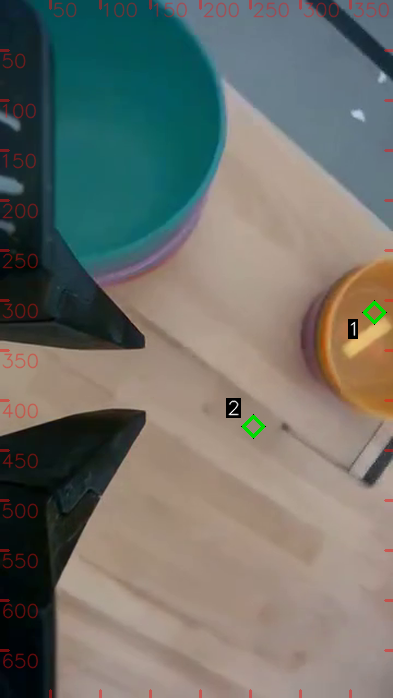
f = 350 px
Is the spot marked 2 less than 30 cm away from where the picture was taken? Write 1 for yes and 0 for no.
0
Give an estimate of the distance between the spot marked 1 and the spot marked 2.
22.6 cm or so.
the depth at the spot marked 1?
Around 28.5 cm.
